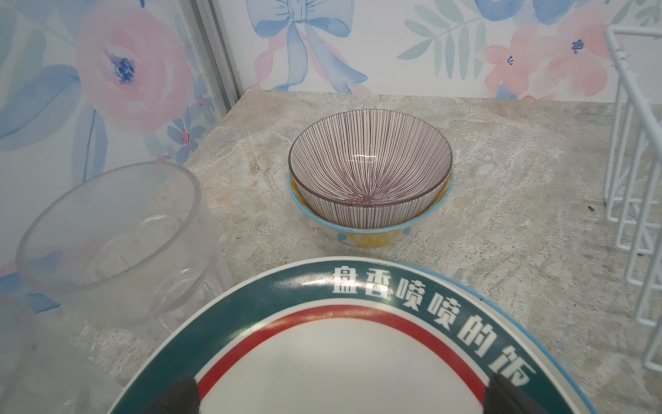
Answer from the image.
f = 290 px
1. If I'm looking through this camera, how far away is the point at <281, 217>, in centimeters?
27.1 cm.
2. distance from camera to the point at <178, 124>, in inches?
15.7 in.
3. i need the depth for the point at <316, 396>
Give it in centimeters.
13.7 cm.
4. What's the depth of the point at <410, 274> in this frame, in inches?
6.2 in.
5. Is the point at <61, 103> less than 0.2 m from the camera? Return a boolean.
False
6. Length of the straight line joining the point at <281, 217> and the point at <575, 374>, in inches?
9.1 in.
